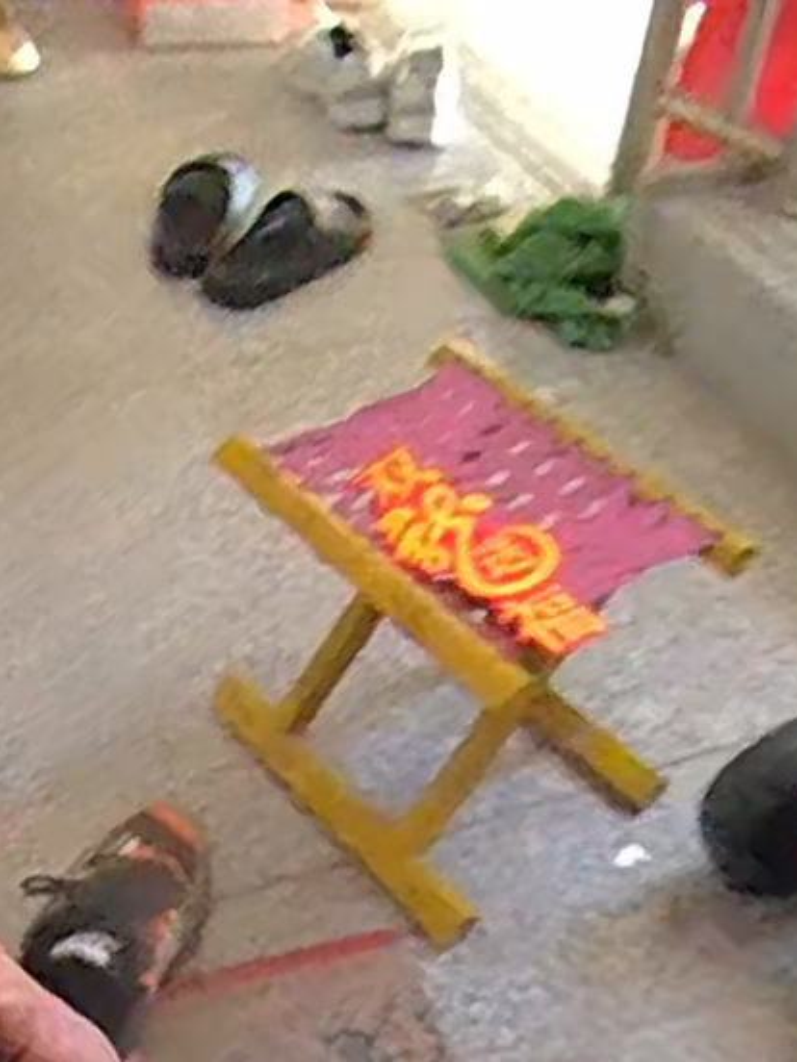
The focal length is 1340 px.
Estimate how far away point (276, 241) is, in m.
1.500
